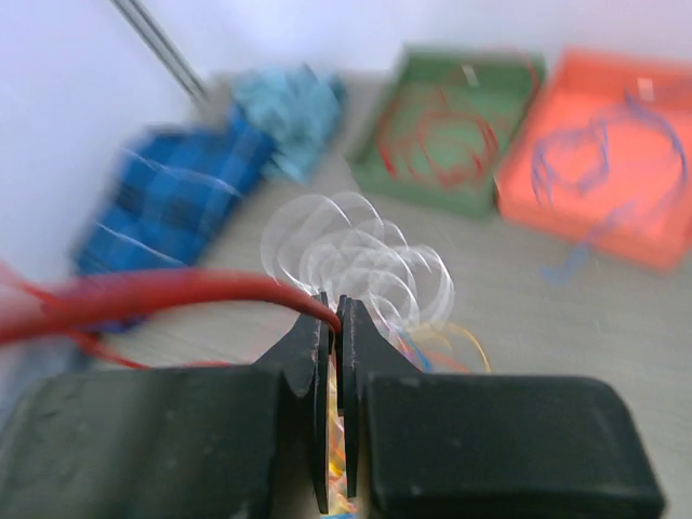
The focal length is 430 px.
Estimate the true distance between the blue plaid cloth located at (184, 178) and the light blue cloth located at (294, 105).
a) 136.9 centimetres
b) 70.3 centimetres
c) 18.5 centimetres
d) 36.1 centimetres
c
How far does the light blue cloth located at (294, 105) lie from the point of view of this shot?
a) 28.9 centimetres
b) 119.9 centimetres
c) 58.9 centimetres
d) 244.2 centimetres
c
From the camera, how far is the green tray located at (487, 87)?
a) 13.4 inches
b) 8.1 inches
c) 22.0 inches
c
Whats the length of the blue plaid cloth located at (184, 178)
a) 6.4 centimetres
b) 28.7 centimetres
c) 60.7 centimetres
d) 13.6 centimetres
b
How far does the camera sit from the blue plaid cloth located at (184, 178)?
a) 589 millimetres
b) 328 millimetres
a
